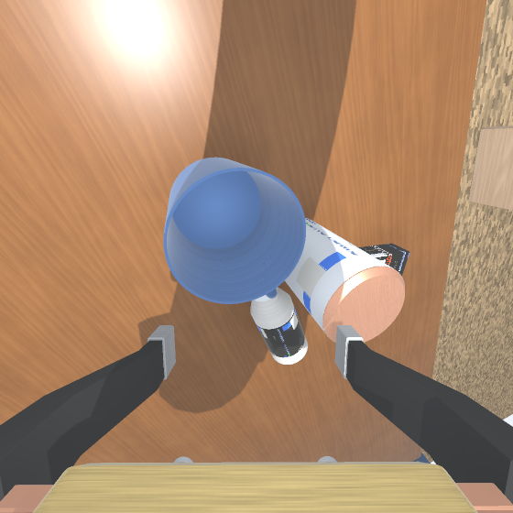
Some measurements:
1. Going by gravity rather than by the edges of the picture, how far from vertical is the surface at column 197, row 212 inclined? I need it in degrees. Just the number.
90
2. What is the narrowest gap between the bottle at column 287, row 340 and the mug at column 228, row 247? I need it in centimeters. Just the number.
1.2
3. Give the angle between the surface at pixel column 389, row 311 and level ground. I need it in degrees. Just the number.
0
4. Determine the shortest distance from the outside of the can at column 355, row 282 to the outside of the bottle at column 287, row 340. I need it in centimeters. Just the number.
0.6
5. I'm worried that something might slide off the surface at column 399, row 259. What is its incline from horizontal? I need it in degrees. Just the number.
0
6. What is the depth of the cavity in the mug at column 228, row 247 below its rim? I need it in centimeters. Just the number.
9.1
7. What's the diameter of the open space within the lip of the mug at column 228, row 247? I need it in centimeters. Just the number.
8.4
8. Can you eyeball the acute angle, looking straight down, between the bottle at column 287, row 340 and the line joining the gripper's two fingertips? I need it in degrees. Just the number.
69
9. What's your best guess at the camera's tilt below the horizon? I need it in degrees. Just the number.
59
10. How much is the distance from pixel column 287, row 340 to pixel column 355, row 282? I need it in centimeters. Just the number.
13.8
